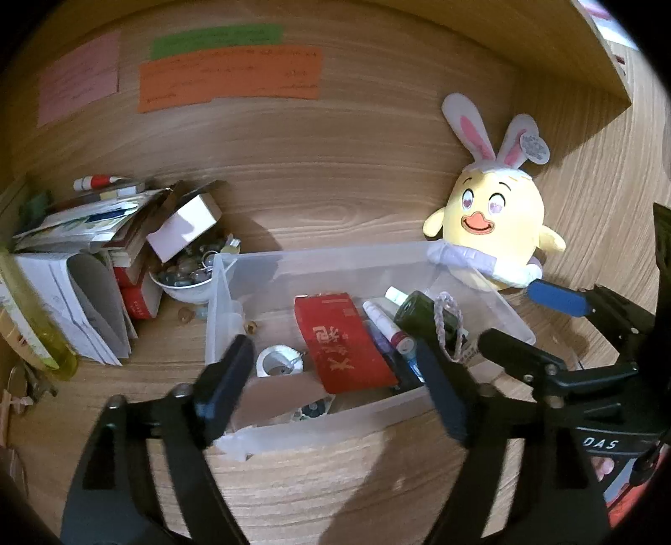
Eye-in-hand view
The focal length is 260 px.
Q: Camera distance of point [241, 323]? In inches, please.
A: 9.4 in
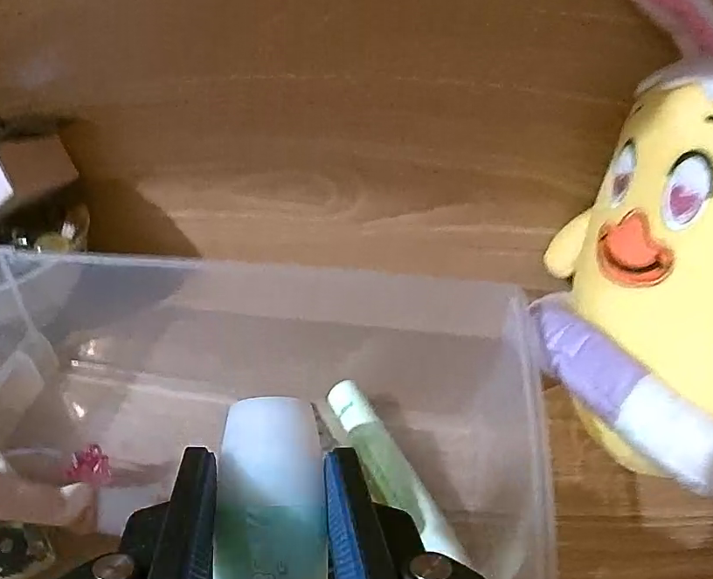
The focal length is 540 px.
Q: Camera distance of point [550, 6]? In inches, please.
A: 9.3 in
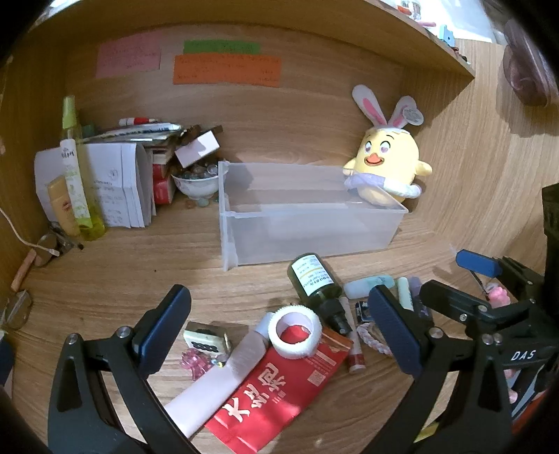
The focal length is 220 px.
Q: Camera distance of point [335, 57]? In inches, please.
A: 13.5 in
